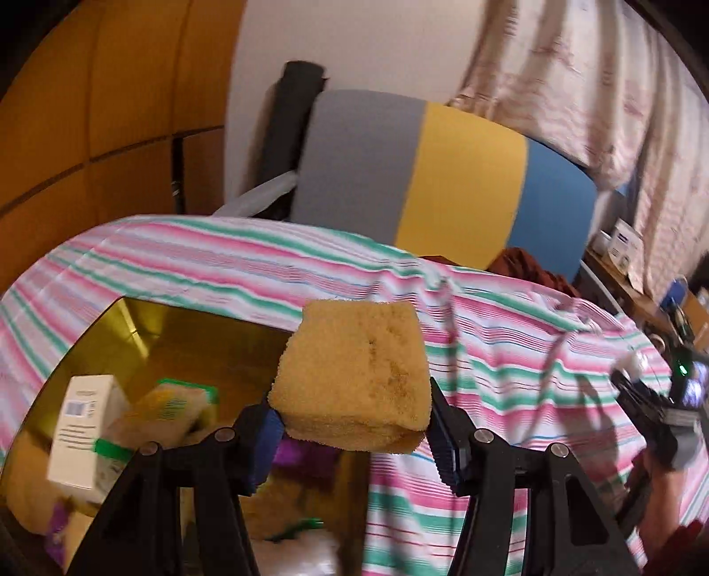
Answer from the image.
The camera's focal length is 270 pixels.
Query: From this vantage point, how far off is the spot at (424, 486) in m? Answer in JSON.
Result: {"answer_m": 0.172}
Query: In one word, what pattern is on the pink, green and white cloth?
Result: Stripes
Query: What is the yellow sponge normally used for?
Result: It is used for wiping and washing surfaces or dishes.
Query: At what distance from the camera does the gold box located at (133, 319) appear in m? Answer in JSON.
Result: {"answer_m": 0.229}
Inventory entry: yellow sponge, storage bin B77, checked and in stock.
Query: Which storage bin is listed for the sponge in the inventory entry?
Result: Bin B77
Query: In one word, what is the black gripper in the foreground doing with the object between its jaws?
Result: Grasping
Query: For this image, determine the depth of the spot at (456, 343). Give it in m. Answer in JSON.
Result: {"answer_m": 0.279}
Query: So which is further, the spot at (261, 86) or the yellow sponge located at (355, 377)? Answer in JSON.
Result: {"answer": "spot at (261, 86)"}
